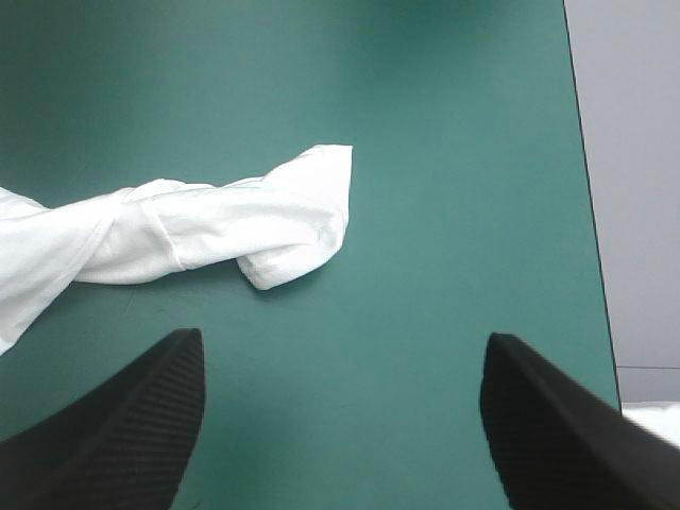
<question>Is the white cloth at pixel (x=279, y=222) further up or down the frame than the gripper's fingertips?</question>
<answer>up</answer>
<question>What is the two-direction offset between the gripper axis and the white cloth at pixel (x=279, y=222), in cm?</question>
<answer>left: 4.5 cm / down: 5.6 cm</answer>
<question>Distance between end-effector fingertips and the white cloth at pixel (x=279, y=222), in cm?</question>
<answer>26.6 cm</answer>
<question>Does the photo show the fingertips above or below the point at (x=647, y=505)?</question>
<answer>above</answer>
